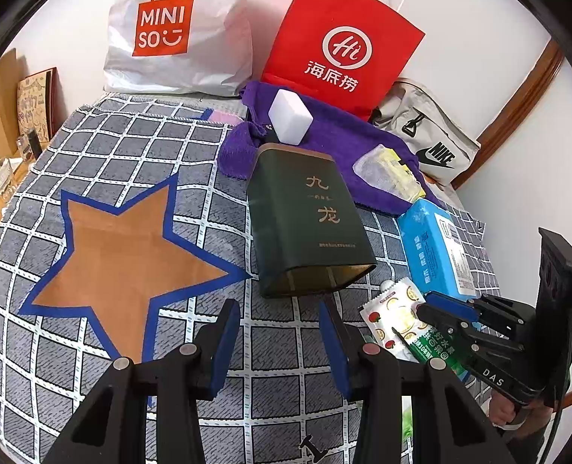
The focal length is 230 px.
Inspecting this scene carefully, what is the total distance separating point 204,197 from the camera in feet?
0.66

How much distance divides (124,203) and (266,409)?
20.7cm

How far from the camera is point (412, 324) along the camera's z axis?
0.598ft

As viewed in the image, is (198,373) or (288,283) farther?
(288,283)

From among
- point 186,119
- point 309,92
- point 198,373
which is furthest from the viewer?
point 309,92

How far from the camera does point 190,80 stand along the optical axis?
261mm

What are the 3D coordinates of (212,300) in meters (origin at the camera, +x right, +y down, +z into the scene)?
(-0.054, 0.051, 0.160)

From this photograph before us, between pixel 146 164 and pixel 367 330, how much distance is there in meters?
0.28

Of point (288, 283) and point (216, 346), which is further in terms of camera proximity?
point (288, 283)

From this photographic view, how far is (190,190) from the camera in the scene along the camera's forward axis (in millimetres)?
201

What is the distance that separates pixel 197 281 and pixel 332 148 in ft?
0.94

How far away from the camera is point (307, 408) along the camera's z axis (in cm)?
13.8

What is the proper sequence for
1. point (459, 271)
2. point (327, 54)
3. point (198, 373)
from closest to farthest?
point (198, 373) < point (459, 271) < point (327, 54)

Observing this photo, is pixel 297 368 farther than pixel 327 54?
No

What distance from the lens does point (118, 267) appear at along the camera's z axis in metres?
0.14

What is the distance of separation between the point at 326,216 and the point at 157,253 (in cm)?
13.2

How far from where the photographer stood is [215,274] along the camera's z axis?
171 mm

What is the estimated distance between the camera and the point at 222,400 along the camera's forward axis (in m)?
0.12

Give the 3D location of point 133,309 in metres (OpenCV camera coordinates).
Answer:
(-0.108, 0.054, 0.131)

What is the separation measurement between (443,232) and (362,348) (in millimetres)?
251

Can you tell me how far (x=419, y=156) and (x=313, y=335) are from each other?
471mm

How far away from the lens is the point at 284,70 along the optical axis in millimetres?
330

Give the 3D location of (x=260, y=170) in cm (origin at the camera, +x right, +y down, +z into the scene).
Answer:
(-2.1, -5.1, 18.6)
